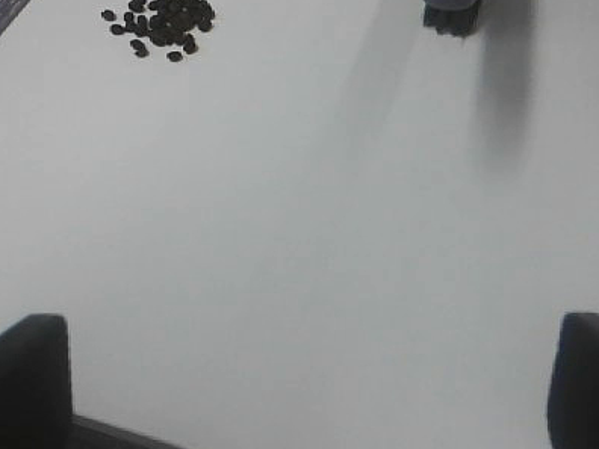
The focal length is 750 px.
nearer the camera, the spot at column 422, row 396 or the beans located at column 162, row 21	spot at column 422, row 396
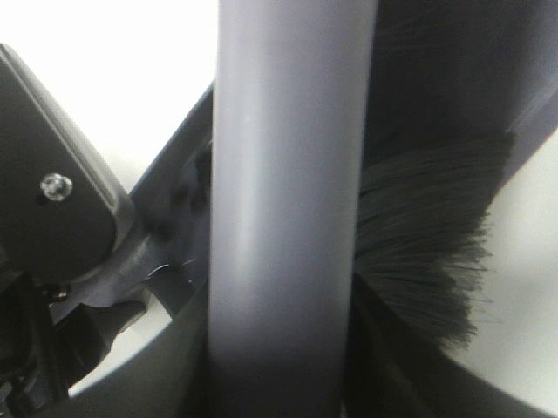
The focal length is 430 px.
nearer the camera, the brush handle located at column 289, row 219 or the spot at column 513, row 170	brush handle located at column 289, row 219
